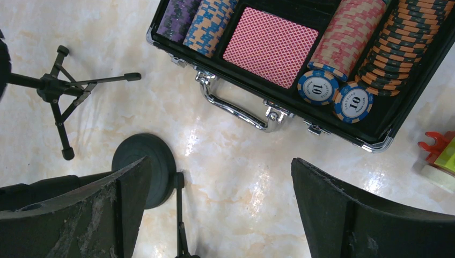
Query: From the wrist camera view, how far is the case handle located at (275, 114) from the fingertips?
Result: approx 11.2 cm
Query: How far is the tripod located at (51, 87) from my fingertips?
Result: Approximately 31.3 cm.
